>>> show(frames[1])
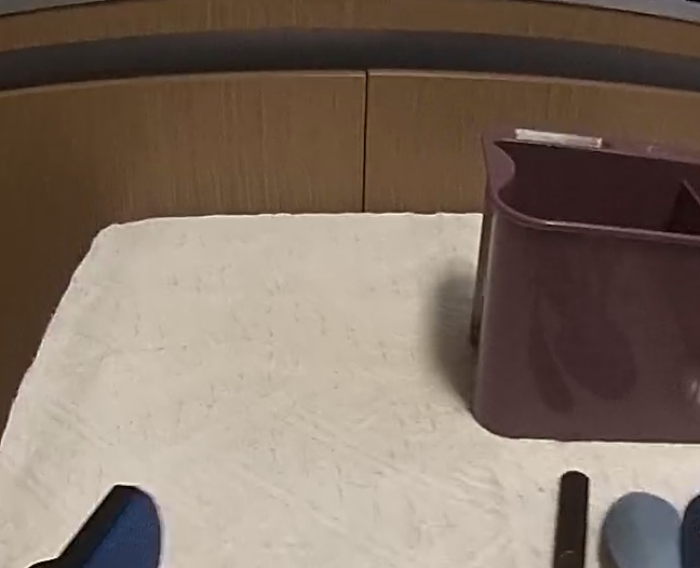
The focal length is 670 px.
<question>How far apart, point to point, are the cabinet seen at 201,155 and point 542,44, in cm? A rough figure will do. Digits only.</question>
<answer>24</answer>
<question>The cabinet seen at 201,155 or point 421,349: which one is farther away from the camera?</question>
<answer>cabinet seen at 201,155</answer>
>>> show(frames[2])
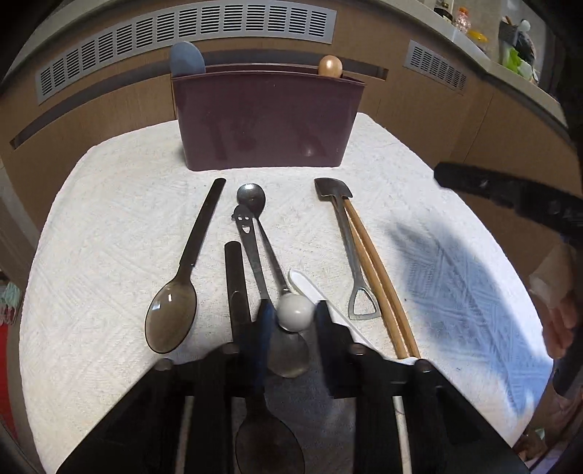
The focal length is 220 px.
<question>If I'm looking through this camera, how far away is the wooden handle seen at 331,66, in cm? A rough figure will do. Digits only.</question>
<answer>20</answer>
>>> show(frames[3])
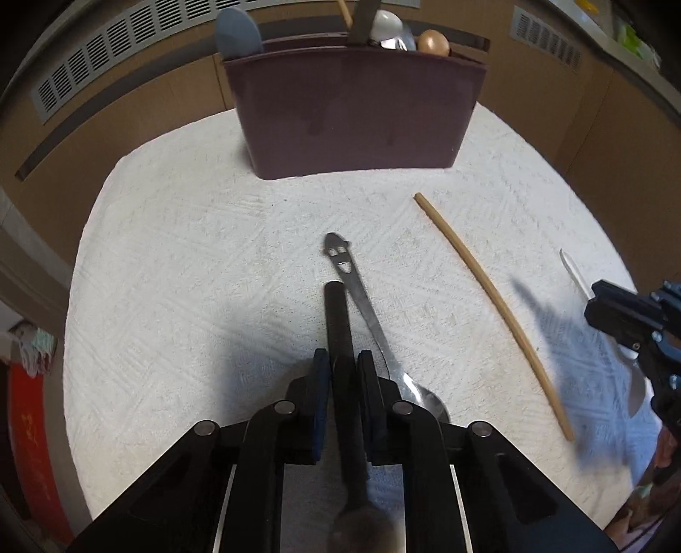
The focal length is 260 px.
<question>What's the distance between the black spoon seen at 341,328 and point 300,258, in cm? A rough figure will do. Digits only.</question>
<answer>5</answer>
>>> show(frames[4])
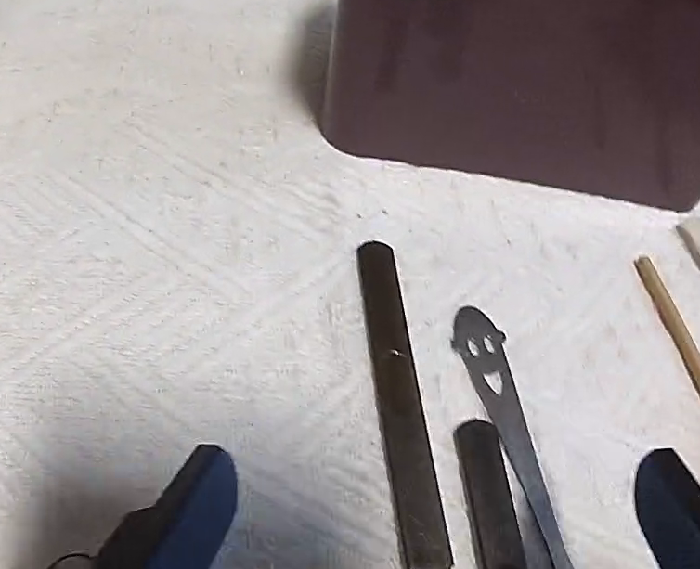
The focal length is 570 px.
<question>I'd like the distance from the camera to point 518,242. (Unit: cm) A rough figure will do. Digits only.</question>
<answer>20</answer>
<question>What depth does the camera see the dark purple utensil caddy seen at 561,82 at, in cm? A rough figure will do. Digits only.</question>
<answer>18</answer>
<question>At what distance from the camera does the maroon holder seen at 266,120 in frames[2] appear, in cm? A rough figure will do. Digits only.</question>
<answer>19</answer>
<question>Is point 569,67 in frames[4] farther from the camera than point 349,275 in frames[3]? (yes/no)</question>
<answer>yes</answer>
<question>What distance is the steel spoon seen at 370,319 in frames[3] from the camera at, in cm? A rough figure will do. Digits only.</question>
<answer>14</answer>
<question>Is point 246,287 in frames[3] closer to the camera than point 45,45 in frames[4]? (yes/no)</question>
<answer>yes</answer>
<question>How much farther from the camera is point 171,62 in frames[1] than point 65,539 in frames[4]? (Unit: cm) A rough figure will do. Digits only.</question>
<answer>28</answer>
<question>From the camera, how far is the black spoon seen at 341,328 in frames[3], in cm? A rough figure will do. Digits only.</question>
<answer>13</answer>
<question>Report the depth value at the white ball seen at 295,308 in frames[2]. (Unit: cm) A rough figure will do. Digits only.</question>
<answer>12</answer>
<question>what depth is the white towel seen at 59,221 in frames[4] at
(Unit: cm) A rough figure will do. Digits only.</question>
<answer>18</answer>
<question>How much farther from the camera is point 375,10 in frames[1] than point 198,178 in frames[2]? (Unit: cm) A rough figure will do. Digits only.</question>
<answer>17</answer>
